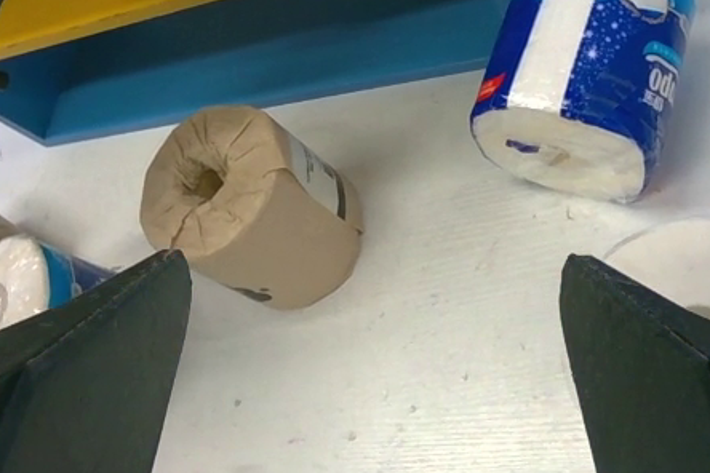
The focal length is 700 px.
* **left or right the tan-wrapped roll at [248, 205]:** left
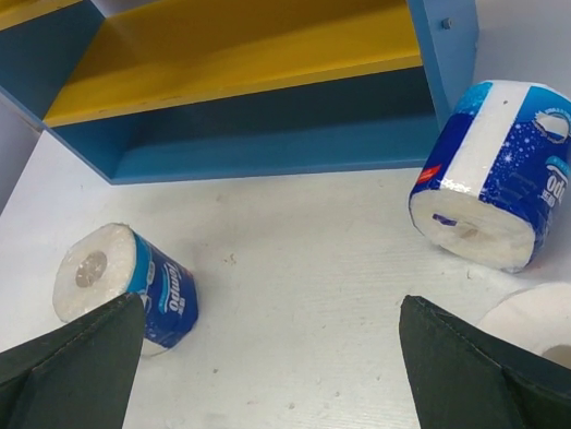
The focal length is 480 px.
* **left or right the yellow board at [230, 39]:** left
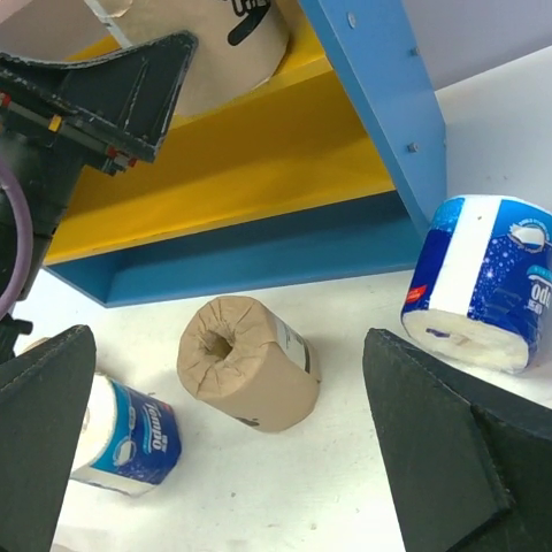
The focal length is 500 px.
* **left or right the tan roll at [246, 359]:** right
